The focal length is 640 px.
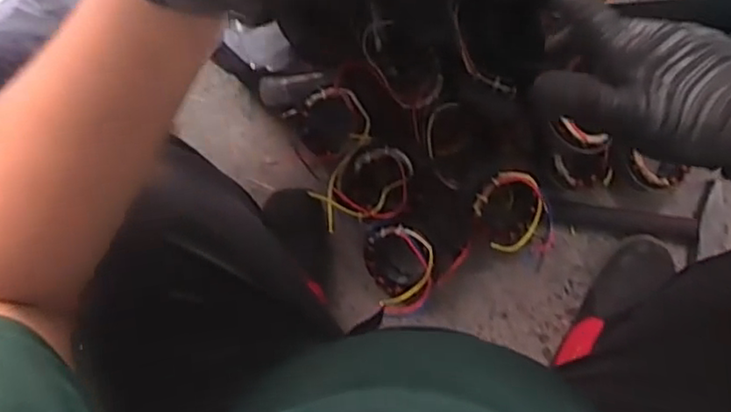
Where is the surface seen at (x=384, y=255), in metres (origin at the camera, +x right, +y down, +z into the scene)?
(0.028, 0.072, 0.929)

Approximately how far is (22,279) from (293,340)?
9.00 inches

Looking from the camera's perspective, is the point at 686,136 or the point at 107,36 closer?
the point at 107,36

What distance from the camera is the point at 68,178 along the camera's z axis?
0.354 meters

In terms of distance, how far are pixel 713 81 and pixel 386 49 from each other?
57.8 centimetres

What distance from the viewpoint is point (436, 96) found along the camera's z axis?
0.832 metres

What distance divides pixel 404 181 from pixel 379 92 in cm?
12.7

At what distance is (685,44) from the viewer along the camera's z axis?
0.377 m

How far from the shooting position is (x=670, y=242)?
0.910 metres

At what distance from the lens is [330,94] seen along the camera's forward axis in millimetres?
875

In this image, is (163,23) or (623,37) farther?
(623,37)

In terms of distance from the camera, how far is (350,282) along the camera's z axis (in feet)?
3.169

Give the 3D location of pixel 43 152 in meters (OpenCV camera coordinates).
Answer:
(-0.171, -0.028, 0.341)

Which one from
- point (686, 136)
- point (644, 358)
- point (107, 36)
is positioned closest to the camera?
point (107, 36)

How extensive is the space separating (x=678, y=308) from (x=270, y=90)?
61.5cm

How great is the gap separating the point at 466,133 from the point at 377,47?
6.96 inches

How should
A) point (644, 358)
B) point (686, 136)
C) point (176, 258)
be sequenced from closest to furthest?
point (686, 136) → point (176, 258) → point (644, 358)

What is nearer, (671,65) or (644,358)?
(671,65)

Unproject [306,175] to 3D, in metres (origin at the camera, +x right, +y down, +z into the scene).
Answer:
(-0.087, -0.045, 0.942)

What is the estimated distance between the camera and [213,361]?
1.646 ft

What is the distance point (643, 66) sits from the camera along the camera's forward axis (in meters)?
0.371

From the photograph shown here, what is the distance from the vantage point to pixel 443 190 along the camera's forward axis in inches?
33.80

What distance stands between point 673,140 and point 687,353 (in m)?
0.234
